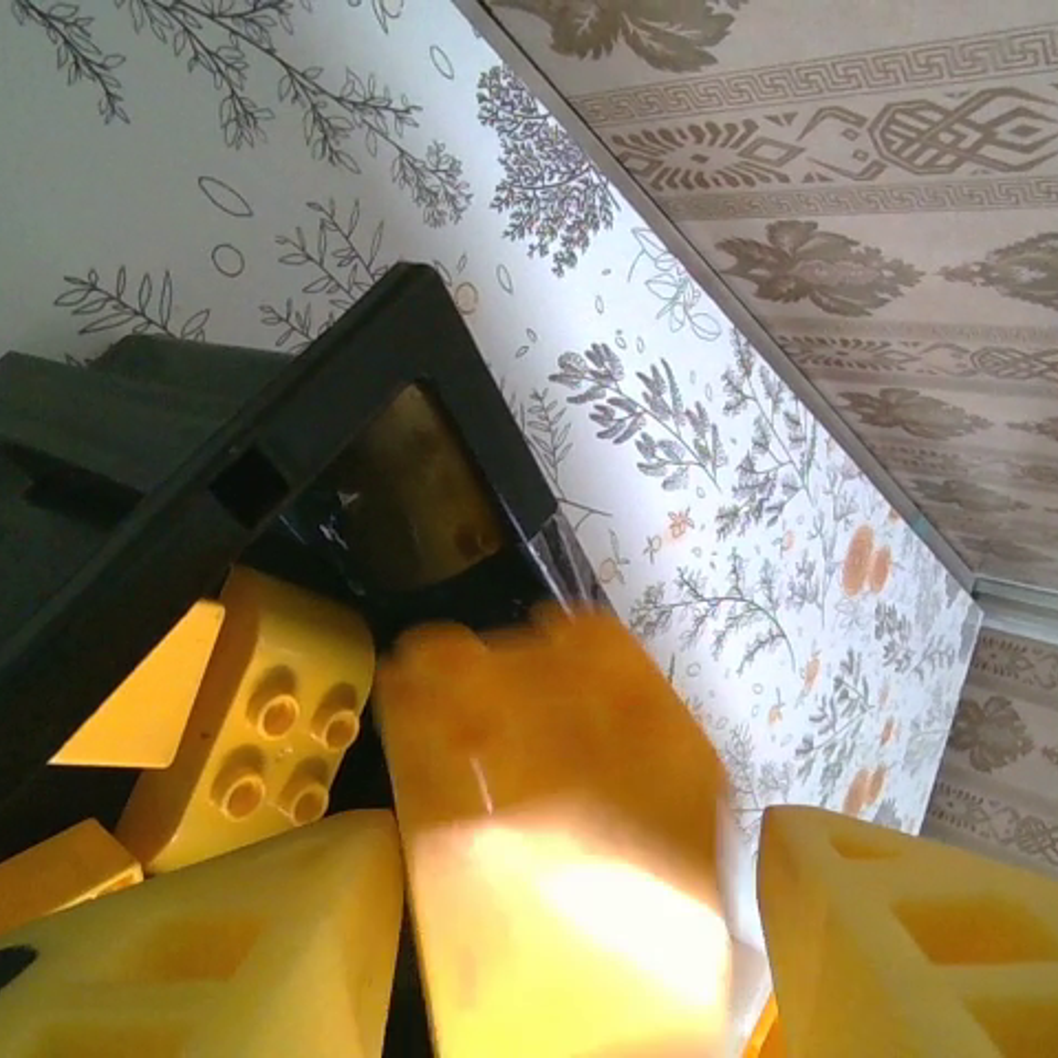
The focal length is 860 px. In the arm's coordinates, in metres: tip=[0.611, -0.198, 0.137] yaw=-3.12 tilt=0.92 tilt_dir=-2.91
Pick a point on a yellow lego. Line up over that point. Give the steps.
Yellow lego: at (80, 865)
Spot straight below the gripper: (581, 844)
Gap right in the image ~ -0.019 m
Gap up in the image ~ -0.034 m
Image right, in the arm's axes = (cos(yaw), sin(yaw)) = (cos(-3.12), sin(-3.12)) = (-1.000, -0.022)
Image up, in the arm's axes = (-sin(yaw), cos(yaw)) = (0.022, -1.000)
Move = gap right * image right + gap up * image up = -0.019 * (-1.000, -0.022) + (-0.034) * (0.022, -1.000) = (0.018, 0.034) m
Target = tip + move = (0.611, -0.198) + (0.018, 0.034) = (0.629, -0.164) m
Distance to move = sqrt(0.018**2 + 0.034**2) = 0.038 m
Lined up before the move (within 0.02 m)? 0.038 >= 0.02, so no
